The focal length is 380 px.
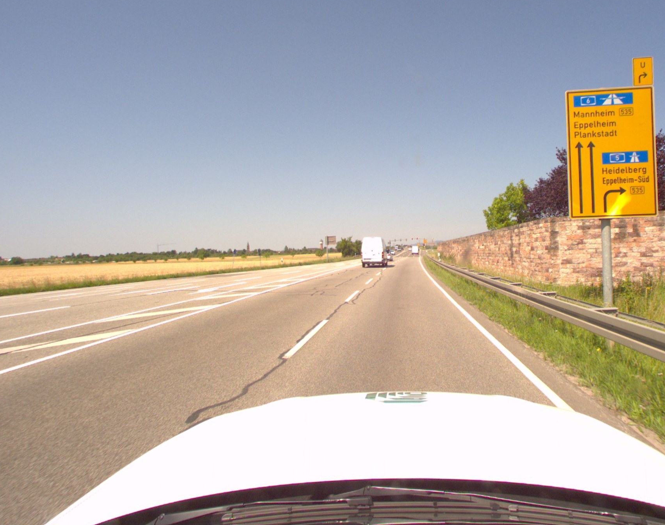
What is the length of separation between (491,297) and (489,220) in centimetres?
1349

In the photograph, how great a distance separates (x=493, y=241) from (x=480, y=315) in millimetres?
11932

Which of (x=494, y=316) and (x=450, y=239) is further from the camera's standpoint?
(x=450, y=239)

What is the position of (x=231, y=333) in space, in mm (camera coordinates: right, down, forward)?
(-1795, 1293, 7460)

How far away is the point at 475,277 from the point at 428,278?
7442mm

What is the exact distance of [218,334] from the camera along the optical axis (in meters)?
7.42

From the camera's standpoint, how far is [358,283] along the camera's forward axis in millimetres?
17311

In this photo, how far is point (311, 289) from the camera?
1536 cm

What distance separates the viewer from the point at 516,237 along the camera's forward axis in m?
15.0

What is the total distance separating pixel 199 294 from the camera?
14.8m

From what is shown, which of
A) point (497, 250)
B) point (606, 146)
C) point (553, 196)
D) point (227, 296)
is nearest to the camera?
point (606, 146)

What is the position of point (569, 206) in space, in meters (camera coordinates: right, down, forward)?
(5.38, -1.24, 7.83)

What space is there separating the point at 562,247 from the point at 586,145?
468cm

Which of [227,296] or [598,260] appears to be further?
[227,296]

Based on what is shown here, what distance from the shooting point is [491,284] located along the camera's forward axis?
9820 millimetres

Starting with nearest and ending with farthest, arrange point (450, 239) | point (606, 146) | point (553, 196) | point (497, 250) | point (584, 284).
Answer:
point (606, 146)
point (584, 284)
point (553, 196)
point (497, 250)
point (450, 239)

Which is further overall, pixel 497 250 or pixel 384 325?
pixel 497 250

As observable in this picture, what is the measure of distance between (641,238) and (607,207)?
443 centimetres

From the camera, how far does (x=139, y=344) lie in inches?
271

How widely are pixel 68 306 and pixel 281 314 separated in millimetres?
6787

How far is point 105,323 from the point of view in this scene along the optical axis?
29.7 ft

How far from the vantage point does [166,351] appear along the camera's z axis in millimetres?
6344

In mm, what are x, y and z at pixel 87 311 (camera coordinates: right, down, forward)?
(-6227, 1251, 11031)
